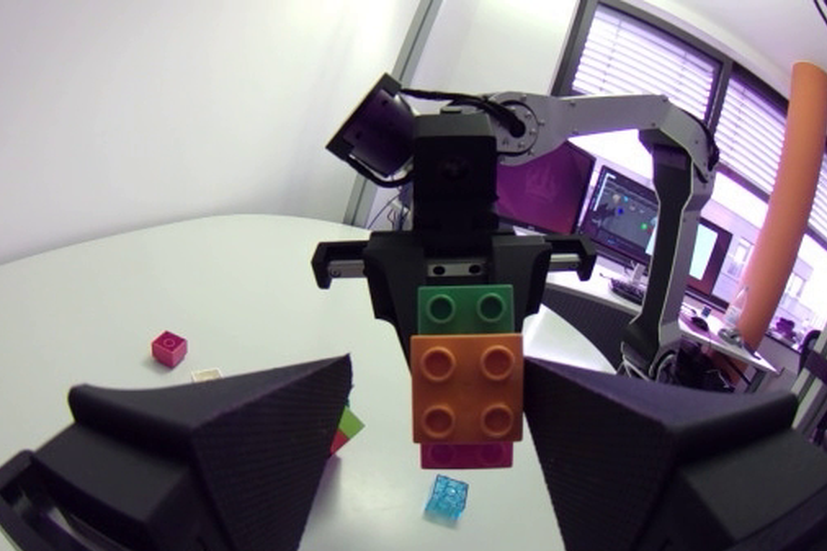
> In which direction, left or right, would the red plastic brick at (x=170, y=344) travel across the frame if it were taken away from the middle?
left
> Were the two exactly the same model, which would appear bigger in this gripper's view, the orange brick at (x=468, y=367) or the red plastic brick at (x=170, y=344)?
the orange brick
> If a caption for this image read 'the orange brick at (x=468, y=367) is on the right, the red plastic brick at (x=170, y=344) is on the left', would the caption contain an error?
no
